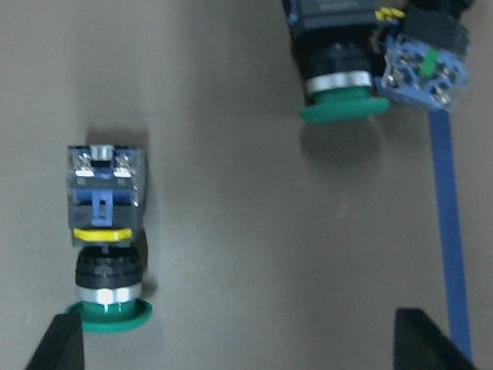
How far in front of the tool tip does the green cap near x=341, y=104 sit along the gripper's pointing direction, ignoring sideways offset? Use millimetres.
around 70 millimetres
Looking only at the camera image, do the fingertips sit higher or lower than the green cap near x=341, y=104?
lower
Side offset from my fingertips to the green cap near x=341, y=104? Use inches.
right: 2 inches
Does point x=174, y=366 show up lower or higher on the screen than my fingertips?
lower
